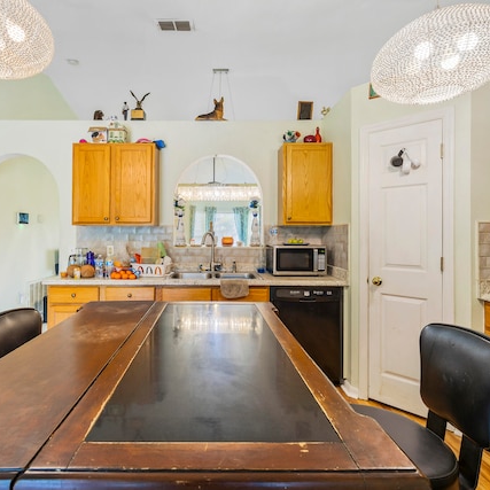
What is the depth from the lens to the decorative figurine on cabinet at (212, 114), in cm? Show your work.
Opposite edges: (195, 119), (226, 119)
Actual span across the view ≈ 35.1 cm
Apparent span = 226 - 195 = 31 px
Focal length ≈ 320 px
Distance from the camera = focal length * actual span / apparent span = 320 * 35.1 / 31 = 362.3 cm
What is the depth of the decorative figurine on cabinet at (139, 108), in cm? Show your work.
Opposite edges: (131, 90), (131, 120)
Actual span across the view ≈ 33.4 cm
Apparent span = 120 - 90 = 30 px
Distance from the camera = focal length * actual span / apparent span = 320 * 33.4 / 30 = 356.3 cm
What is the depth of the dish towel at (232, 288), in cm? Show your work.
Opposite edges: (219, 289), (249, 289)
Actual span across the view ≈ 27.1 cm
Apparent span = 249 - 219 = 30 px
Distance from the camera = focal length * actual span / apparent span = 320 * 27.1 / 30 = 289.1 cm
